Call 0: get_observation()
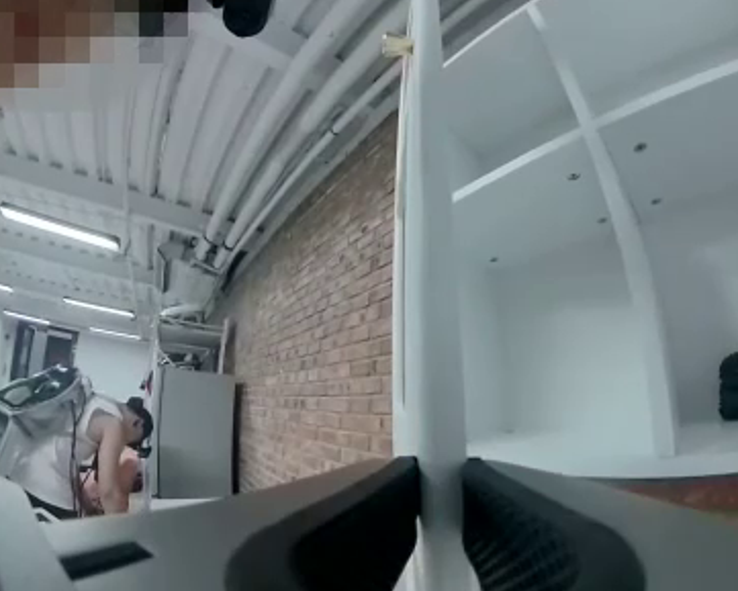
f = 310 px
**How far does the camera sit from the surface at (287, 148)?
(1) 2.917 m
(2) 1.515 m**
(2) 1.515 m

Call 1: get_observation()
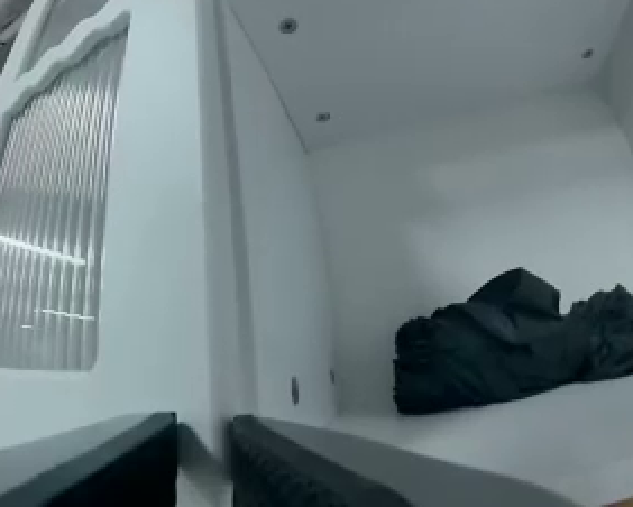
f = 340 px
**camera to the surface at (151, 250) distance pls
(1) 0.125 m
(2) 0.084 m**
(1) 0.125 m

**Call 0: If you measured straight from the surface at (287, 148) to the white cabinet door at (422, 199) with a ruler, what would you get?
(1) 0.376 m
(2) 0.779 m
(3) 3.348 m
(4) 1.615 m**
(4) 1.615 m

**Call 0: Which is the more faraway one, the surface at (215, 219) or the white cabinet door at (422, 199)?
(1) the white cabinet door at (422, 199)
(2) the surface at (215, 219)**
(2) the surface at (215, 219)

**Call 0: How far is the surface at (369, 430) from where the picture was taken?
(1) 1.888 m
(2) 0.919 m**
(2) 0.919 m

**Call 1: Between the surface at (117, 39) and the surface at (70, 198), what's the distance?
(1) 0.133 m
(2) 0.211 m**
(1) 0.133 m

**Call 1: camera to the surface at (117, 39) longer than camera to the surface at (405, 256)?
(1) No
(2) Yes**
(1) No

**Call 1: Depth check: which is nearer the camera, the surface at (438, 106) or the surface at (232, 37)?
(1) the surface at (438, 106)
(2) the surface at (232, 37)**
(2) the surface at (232, 37)

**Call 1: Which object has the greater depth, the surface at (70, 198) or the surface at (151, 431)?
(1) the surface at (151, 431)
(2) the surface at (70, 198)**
(2) the surface at (70, 198)

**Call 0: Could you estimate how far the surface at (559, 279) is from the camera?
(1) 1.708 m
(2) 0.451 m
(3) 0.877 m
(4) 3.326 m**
(2) 0.451 m

